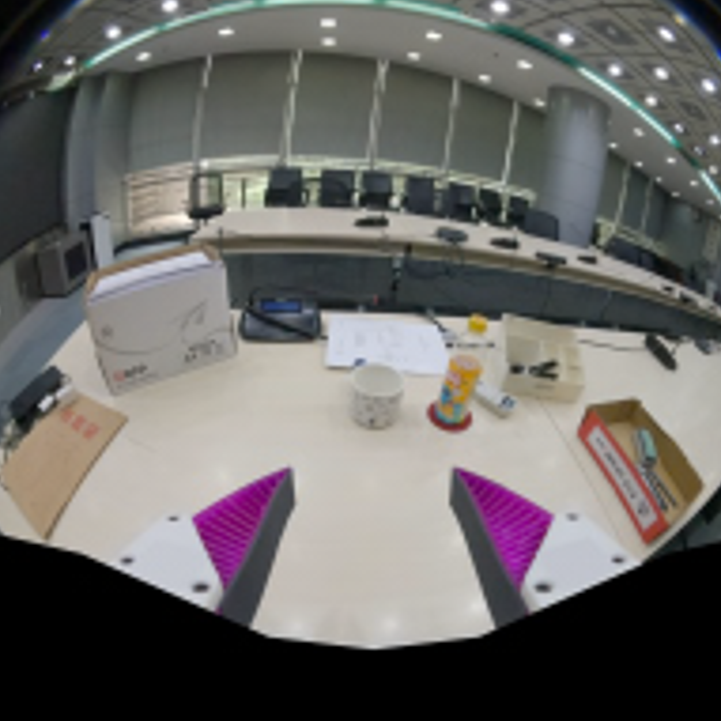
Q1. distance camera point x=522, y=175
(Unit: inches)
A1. 209.9 inches

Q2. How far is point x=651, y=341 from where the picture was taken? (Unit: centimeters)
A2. 97.0 centimeters

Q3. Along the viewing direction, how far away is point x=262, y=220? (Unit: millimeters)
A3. 2007 millimeters

